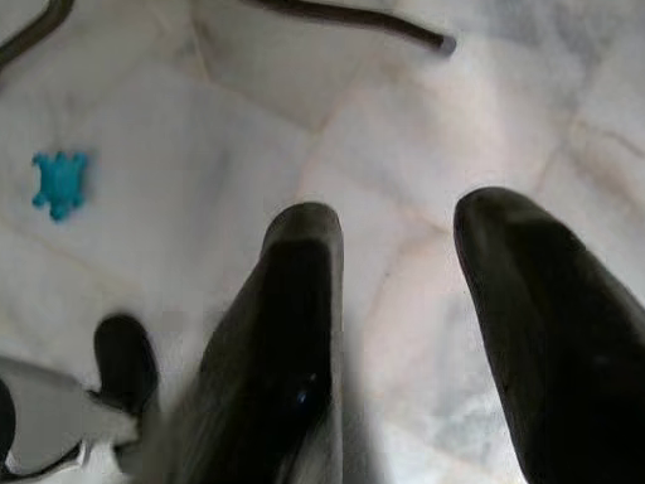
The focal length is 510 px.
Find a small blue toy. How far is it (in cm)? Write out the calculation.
Pixel: (59, 182)
Opposite edges: (60, 151), (60, 221)
Size in pixels = 221 - 151 = 70 px
True size ≈ 9.0 cm
Depth = focal length × true size / size in pixels = 510 × 9.0 / 70 = 65.6 cm
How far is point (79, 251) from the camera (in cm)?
66.0
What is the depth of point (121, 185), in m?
0.666
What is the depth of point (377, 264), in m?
0.653
